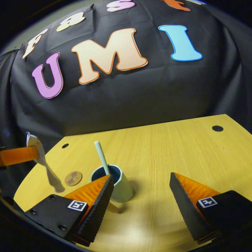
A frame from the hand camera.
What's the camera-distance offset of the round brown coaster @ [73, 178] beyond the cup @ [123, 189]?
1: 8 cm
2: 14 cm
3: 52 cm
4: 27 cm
2: 14 cm

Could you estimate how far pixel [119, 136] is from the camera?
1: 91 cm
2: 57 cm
2: 57 cm

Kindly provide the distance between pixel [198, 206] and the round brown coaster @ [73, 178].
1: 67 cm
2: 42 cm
2: 42 cm

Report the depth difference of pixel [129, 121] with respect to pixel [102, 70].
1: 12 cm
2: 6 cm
1: 12 cm

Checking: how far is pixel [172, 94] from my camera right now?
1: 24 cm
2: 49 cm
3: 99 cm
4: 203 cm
2: 49 cm

